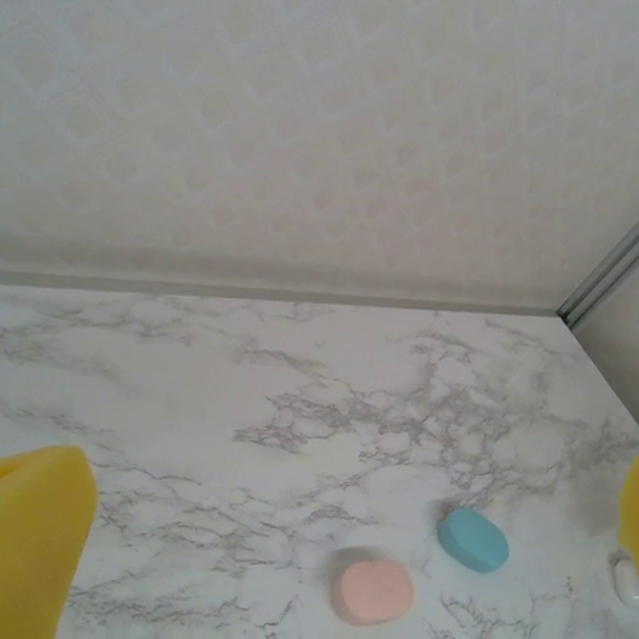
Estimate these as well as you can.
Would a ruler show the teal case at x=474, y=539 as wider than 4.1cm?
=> yes
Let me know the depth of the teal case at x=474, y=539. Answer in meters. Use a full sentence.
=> The distance between the lens and the teal case at x=474, y=539 is 0.438m.
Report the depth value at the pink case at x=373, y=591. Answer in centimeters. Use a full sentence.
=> From the lens, the pink case at x=373, y=591 is about 37.3cm away.
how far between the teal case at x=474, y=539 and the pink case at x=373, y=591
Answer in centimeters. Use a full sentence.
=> The straight-line distance between the teal case at x=474, y=539 and the pink case at x=373, y=591 is 11.1cm.
